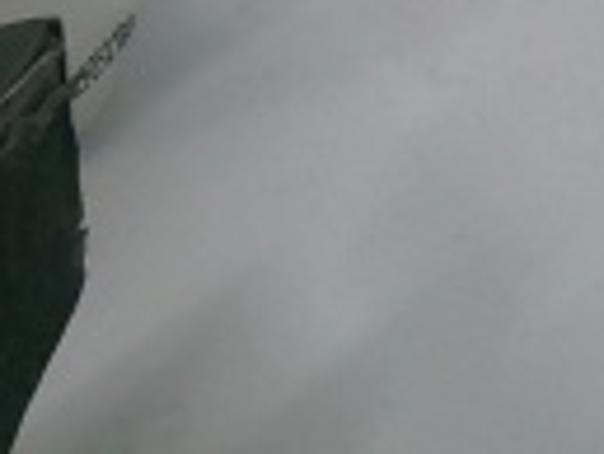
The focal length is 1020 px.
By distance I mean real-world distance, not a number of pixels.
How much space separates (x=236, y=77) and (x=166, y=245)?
3.3 centimetres

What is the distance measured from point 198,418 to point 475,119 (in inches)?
2.59

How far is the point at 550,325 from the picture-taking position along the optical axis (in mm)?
141

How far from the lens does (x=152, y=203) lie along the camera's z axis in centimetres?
14.5

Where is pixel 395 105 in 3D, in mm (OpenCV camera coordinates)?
(15, -20, 161)

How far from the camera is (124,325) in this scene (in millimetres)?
134

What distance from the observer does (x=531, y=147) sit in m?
0.159

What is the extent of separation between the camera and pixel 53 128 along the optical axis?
9.6 cm

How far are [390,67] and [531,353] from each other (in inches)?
2.09

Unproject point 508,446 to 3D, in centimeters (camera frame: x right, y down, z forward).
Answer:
(2.6, 2.7, 13.1)

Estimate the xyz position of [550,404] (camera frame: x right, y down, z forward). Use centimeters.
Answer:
(3.2, 2.3, 13.5)

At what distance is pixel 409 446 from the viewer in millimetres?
129

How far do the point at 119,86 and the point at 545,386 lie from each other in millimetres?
76

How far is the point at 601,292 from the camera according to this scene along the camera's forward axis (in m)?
0.146

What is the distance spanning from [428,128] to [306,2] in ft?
0.106

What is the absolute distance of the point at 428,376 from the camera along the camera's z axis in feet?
0.443

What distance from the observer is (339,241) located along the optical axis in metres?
0.145

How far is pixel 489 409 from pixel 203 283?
41 millimetres
